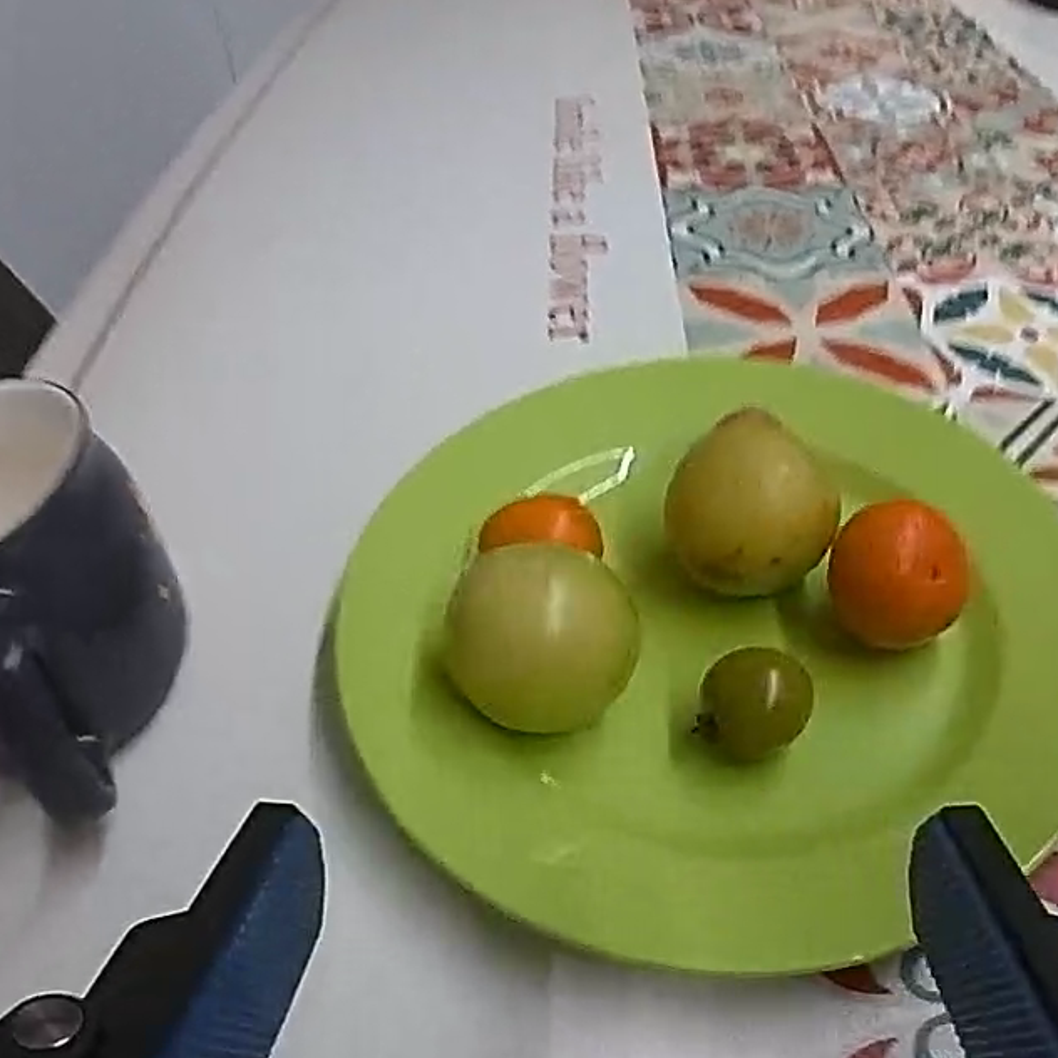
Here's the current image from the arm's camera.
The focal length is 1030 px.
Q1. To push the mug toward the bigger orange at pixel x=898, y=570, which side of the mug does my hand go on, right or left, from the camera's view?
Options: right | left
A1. left

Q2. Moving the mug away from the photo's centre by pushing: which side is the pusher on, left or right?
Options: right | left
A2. right

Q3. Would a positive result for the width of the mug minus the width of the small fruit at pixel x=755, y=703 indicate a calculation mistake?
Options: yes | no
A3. no

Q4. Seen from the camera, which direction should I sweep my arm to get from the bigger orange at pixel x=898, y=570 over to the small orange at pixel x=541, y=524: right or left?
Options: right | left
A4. left

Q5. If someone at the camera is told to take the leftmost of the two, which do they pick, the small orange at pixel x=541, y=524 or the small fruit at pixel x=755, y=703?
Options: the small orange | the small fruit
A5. the small orange

